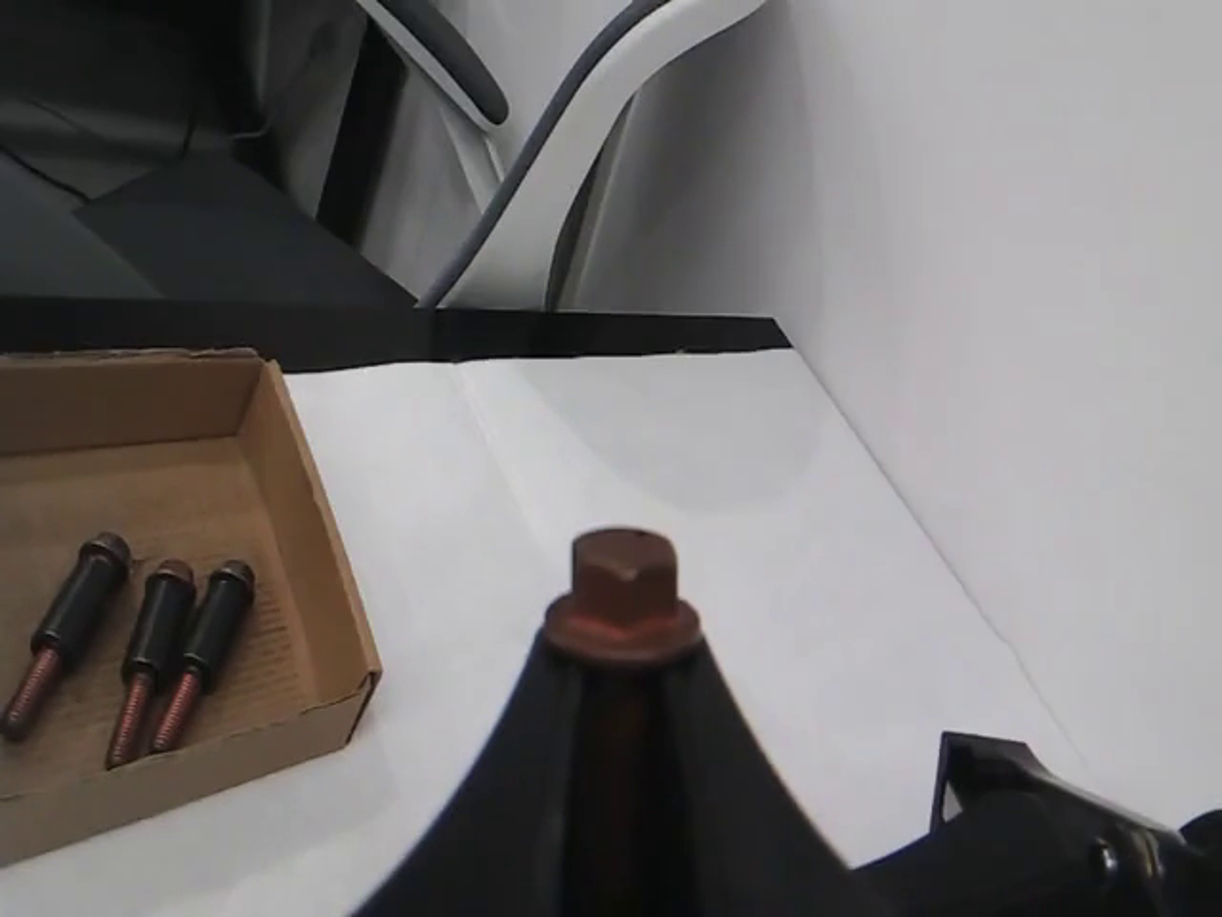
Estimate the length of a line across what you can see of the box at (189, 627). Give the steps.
True size ≈ 16.9 cm
Edges: (189, 354), (189, 801)
Size in the image = 801 - 354 = 447 px
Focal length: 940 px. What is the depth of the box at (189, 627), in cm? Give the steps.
Depth = focal length × true size / size in the image = 940 × 16.9 / 447 = 35.5 cm
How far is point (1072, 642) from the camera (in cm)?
52.4
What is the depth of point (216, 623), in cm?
33.1
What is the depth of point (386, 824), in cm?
31.6
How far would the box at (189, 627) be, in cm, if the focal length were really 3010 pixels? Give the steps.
Depth = focal length × true size / size in the image = 3010 × 16.9 / 447 = 113.8 cm
